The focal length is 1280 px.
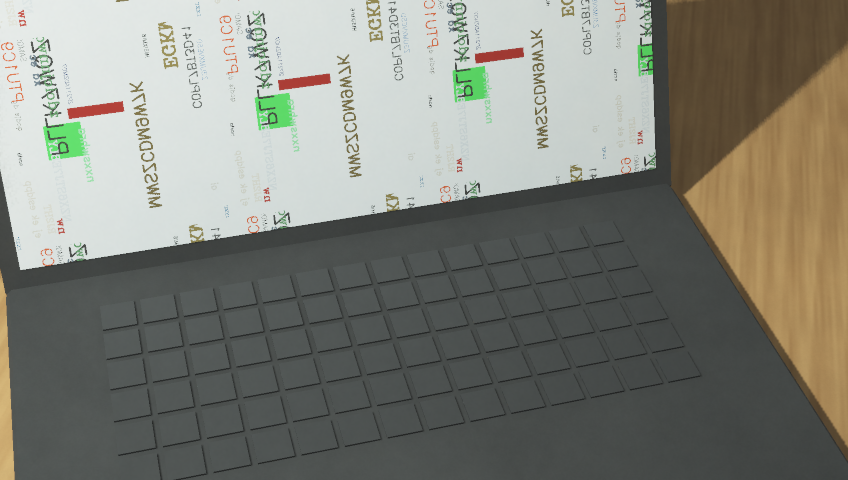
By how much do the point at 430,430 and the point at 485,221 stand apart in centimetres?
14.3

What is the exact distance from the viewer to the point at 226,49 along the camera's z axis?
0.61 metres

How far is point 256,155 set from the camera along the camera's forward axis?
2.074 feet

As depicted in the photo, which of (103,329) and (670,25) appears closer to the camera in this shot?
(103,329)

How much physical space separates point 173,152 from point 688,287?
0.26 m

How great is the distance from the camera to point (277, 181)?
639mm

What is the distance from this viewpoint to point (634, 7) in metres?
0.66

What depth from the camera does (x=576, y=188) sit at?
68.2 centimetres

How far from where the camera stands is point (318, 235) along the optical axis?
65.3cm

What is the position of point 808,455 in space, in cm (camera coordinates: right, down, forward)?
(16.8, 9.4, 55.9)

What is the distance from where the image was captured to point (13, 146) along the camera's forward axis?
1.974 feet

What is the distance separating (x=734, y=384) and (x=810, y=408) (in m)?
0.04

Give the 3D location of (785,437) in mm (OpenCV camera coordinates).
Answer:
(160, 87, 566)

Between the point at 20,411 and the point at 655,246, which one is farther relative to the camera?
the point at 655,246

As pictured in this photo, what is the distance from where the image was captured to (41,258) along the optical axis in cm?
62.0

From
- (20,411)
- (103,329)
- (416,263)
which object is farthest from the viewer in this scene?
(416,263)

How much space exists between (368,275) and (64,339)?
0.485 ft

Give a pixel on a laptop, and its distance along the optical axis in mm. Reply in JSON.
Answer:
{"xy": [368, 250], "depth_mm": 649}
